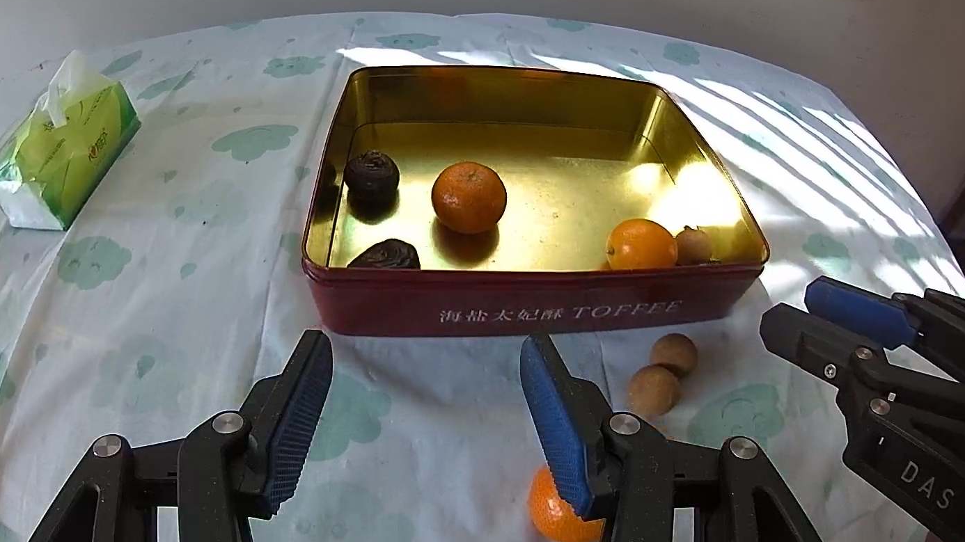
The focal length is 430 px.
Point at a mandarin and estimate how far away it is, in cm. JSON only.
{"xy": [469, 198], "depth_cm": 22.7}
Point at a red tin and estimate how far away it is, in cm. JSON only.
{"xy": [535, 307], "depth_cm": 18.3}
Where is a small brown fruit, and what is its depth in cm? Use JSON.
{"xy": [692, 244], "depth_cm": 21.6}
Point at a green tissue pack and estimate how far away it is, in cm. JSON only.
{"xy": [66, 153], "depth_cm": 24.1}
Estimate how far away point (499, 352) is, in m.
0.196
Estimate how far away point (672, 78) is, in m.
0.402
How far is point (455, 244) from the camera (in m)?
0.241
